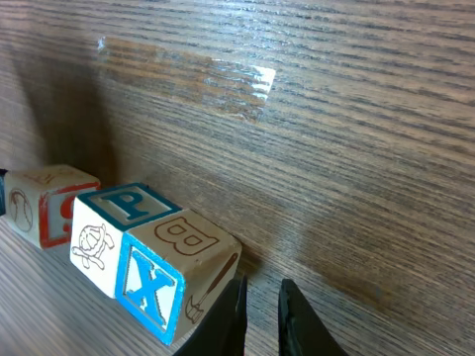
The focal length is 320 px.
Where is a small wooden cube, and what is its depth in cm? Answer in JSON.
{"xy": [42, 189], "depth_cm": 13.7}
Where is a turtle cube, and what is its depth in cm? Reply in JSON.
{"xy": [114, 209], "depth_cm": 11.7}
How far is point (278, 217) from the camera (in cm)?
10.8
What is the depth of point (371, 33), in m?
0.084
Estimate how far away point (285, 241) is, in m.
0.108
